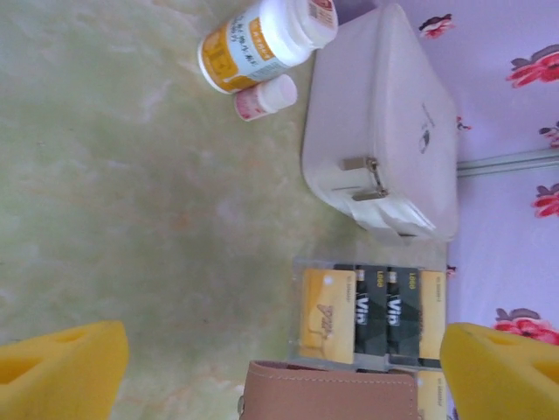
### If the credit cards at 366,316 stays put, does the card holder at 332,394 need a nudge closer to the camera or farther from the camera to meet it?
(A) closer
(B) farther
B

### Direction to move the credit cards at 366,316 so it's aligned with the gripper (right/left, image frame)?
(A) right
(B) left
B

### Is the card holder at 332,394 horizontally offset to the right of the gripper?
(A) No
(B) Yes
B

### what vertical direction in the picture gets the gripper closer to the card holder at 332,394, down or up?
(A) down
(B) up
A

